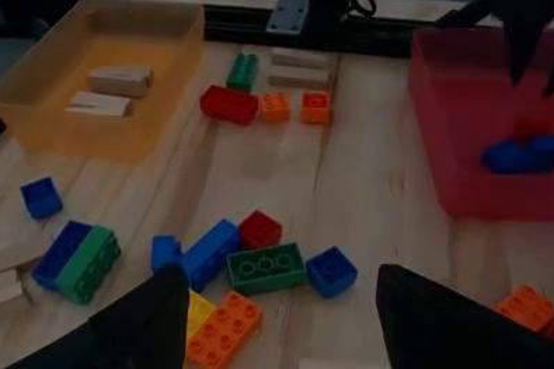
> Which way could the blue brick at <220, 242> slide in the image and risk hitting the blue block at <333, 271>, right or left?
Right.
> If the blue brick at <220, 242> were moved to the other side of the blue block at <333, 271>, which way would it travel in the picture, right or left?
Right.
